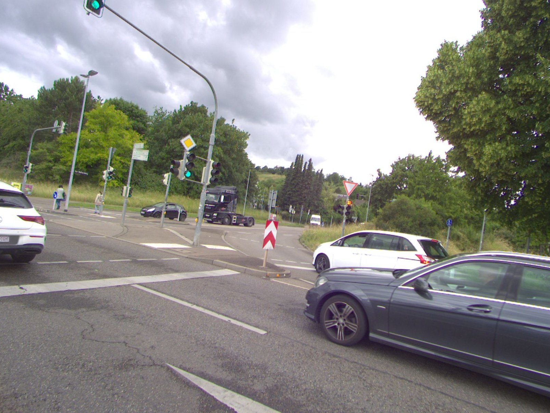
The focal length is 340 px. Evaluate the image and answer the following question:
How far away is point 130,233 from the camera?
46.4 feet

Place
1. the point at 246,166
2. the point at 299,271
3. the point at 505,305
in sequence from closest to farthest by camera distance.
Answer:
the point at 505,305 < the point at 299,271 < the point at 246,166

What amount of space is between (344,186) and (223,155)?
4452cm

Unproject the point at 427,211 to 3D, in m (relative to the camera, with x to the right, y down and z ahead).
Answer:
(11.90, 0.40, 25.83)

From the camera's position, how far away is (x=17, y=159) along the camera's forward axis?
55213 mm

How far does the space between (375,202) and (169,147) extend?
1329 inches

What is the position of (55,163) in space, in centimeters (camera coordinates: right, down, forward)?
(-2957, -559, 4760)

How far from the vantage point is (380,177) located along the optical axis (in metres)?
44.2

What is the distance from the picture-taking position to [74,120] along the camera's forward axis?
5577 cm

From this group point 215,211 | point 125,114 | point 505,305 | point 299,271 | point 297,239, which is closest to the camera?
point 505,305

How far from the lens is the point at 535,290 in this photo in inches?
132

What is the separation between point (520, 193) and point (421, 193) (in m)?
21.3

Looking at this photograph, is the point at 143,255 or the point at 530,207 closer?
the point at 143,255

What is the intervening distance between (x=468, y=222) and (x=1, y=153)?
2676 inches

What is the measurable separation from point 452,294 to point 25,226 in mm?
6260

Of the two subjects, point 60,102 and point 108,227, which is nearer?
point 108,227

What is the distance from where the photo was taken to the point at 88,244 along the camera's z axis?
1002 cm

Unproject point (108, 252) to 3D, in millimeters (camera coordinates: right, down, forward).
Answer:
(-4302, 1149, 8958)

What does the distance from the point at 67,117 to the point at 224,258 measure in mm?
52324

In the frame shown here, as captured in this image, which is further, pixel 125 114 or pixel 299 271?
pixel 125 114

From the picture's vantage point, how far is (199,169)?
183ft

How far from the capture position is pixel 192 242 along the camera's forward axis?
13.8 metres

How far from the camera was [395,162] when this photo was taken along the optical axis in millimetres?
46688
